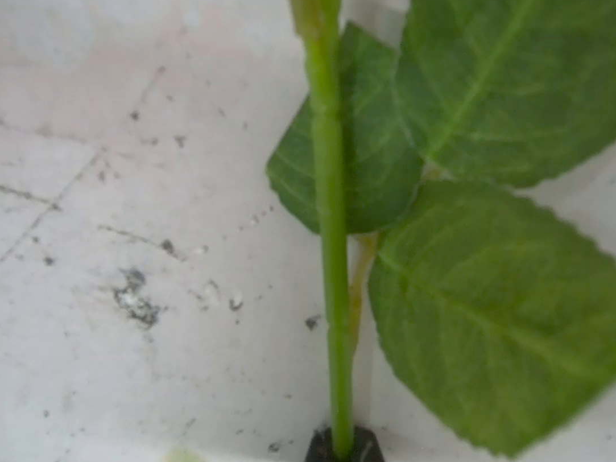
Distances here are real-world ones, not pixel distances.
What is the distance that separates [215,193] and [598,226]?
8.0 centimetres

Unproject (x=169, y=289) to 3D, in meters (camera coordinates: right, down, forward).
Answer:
(-0.030, 0.012, 0.086)

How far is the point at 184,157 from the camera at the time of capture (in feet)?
0.255

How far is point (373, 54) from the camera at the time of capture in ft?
0.215

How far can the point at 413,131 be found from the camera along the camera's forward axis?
65 mm

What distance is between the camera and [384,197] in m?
0.069

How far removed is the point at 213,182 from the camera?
0.079 meters

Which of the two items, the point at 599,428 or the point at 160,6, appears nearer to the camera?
the point at 160,6

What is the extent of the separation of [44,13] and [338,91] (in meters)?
0.054

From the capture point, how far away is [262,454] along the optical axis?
0.098 metres

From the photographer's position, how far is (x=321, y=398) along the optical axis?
9.2cm

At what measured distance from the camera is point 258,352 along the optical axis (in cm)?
8.9

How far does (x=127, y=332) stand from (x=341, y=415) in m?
0.052

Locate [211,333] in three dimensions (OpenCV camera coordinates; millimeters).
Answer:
(-22, 22, 89)

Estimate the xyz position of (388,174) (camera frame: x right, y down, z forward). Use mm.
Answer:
(15, -9, 68)

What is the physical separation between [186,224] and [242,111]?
0.081 feet

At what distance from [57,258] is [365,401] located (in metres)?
0.075

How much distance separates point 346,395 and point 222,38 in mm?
74

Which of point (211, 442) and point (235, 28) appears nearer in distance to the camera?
point (235, 28)

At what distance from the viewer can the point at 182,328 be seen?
8.9 cm

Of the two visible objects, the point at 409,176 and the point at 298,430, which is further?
the point at 298,430
